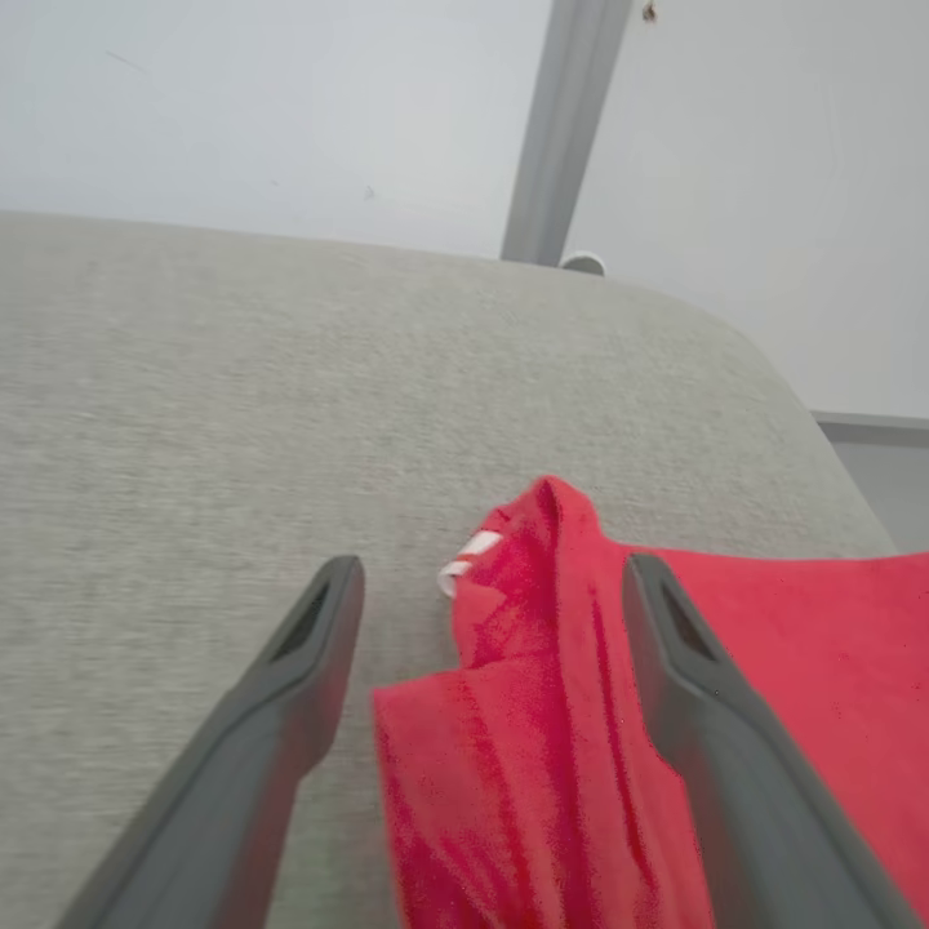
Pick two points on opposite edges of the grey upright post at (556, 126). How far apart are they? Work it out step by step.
Real span ~ 5.0 cm
Edges: (528, 120), (595, 136)
Span in the image = sqrt((595 - 528)**2 + (136 - 120)**2) = 69 px
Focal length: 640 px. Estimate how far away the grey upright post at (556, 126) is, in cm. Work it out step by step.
Distance from the camera = focal length * real span / span in the image = 640 * 5.0 / 69 = 46.4 cm
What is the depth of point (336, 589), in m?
0.097
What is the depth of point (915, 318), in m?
0.732
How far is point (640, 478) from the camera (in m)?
0.237
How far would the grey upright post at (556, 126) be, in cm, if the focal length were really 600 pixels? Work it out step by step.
Distance from the camera = focal length * real span / span in the image = 600 * 5.0 / 69 = 43.5 cm
